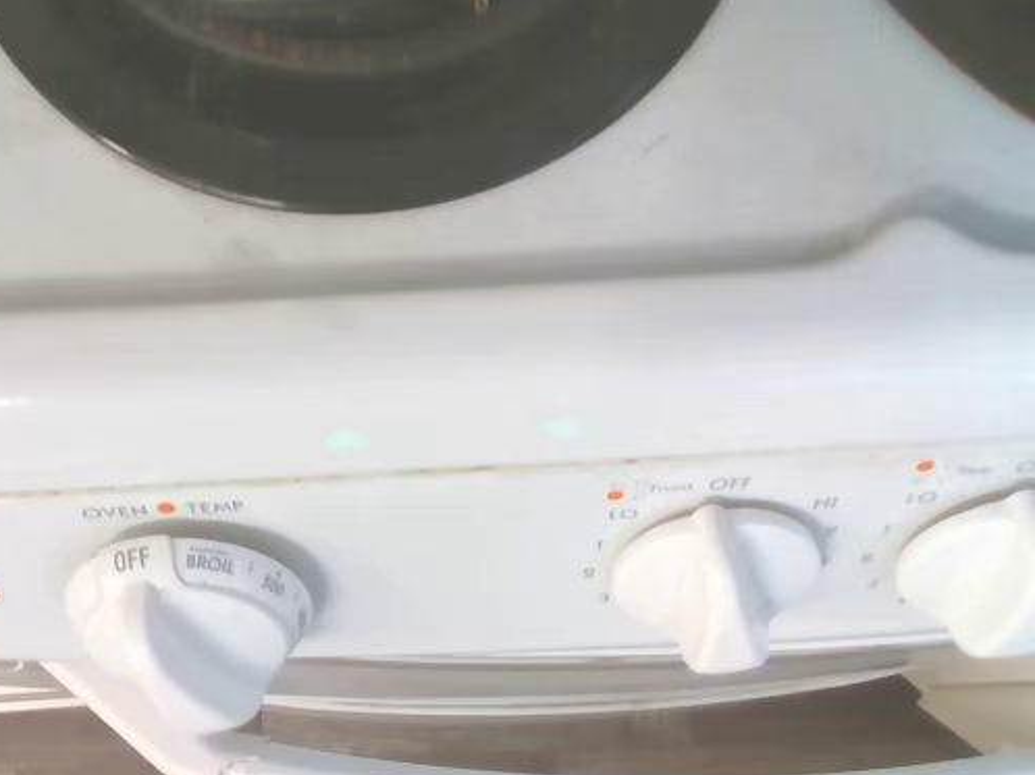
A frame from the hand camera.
1. In image terms, which way, right or left, should the gripper shift to go from the burner knob located at (718, 582) over to the oven knob located at (190, 616)?
Left.
2. If a strip of tape covers one side edge of the picture far enough to hide the oven knob located at (190, 616) but not the burner knob located at (718, 582), which edge is it on: left or right?
Left.
